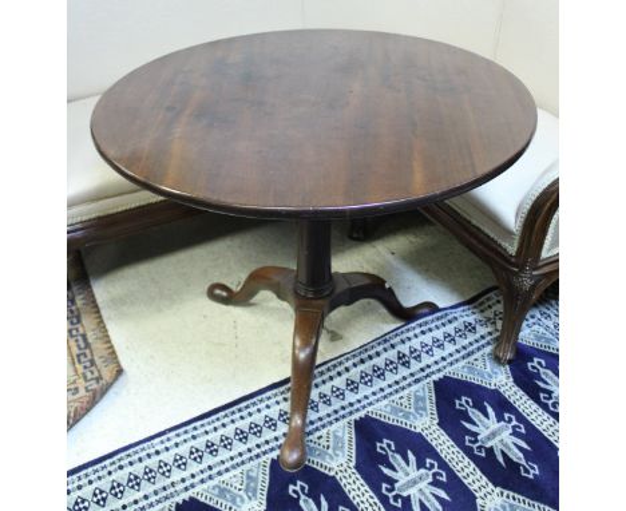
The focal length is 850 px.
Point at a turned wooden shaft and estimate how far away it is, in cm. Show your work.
Location: (313, 260)
Endpoints: (313, 297), (315, 221)
Size in the image = √((315 - 313)² + (297 - 221)²) = 76 px
True size ≈ 18.0 cm
Depth = focal length × true size / size in the image = 850 × 18.0 / 76 = 201.3 cm
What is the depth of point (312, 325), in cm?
201.2
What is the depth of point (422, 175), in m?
1.56
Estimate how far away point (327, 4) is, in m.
2.67
